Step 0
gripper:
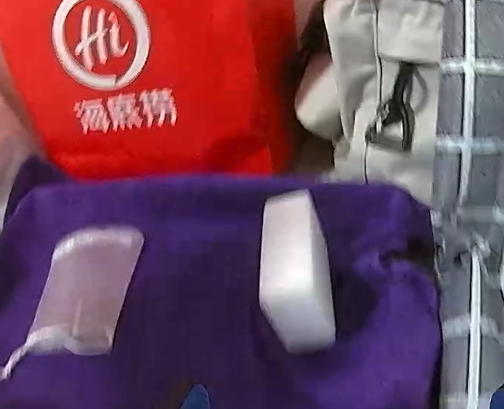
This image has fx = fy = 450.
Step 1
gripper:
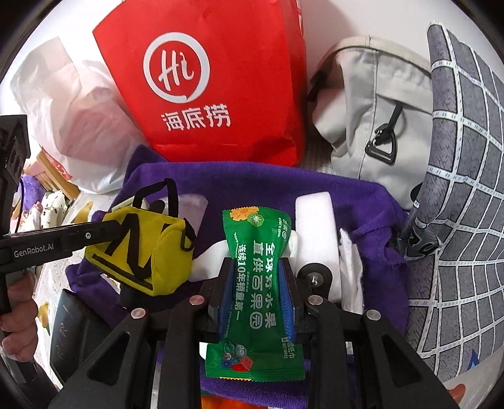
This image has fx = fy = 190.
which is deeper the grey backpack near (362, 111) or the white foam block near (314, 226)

The grey backpack

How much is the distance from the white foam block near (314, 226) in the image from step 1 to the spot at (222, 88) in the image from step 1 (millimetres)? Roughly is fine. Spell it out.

One hundred fifty millimetres

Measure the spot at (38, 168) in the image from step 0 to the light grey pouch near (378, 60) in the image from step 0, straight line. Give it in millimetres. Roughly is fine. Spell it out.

Three hundred eighteen millimetres

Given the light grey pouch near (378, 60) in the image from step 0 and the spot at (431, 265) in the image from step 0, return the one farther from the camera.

The light grey pouch near (378, 60) in the image from step 0

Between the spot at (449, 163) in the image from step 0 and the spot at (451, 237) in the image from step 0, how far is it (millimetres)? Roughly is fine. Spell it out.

Forty-three millimetres

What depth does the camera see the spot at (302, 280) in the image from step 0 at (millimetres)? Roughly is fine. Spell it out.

Two hundred twenty millimetres

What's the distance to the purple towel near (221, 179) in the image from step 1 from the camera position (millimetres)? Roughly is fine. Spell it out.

Two hundred twenty-two millimetres

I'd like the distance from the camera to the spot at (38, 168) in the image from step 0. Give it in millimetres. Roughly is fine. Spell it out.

Four hundred two millimetres

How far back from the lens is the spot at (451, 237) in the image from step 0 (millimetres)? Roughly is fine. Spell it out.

Two hundred thirty-two millimetres

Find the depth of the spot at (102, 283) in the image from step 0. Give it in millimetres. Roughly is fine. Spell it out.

Three hundred eighteen millimetres

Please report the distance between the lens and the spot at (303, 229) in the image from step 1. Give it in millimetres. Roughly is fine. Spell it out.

One hundred thirty-two millimetres

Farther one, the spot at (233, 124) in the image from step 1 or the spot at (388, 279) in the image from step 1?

The spot at (233, 124) in the image from step 1

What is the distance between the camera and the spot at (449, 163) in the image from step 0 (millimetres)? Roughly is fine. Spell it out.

Two hundred twenty-two millimetres

